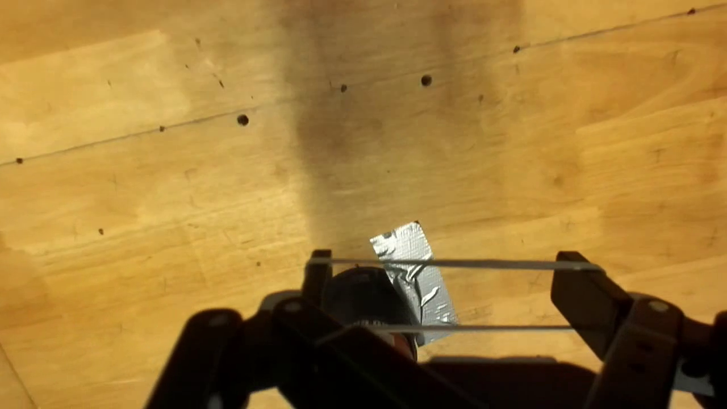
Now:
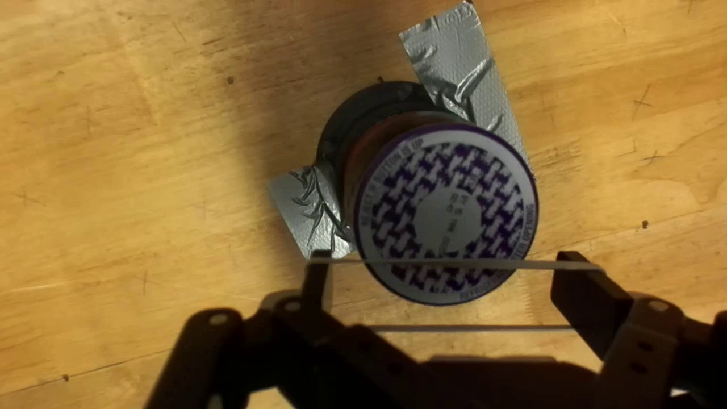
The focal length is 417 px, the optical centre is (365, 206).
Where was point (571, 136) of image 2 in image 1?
[485, 302]
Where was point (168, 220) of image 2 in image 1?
hidden
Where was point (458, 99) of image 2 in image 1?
[408, 279]
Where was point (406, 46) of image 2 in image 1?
[374, 247]
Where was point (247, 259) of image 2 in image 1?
hidden
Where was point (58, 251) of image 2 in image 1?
[140, 361]
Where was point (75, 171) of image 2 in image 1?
[154, 314]
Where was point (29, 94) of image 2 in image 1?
[128, 268]
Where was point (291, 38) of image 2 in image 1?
[299, 240]
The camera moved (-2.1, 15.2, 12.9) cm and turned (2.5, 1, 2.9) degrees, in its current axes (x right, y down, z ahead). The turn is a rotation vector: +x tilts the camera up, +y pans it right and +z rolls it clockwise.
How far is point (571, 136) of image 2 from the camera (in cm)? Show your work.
Same point in image 1: (485, 302)
Lens distortion: small
With the camera's turn undone = (485, 302) rotated by (-2.5, -1, -2.9) degrees = (484, 315)
Parallax in y = 315 - 136 = 179 px
Pixels from centre = 315 - 206 = 109 px
Depth = (focal length * move down - pixels from centre * move ahead) / parallax = (417 * 15.2 - 109 * 12.9) / 179 = (6338.4 - 1406.1) / 179 = 4932.3 / 179 = 27.6 cm
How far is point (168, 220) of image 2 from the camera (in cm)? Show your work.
Same point in image 1: hidden, so can't triangulate
Depth by eye ~ 27.2 cm
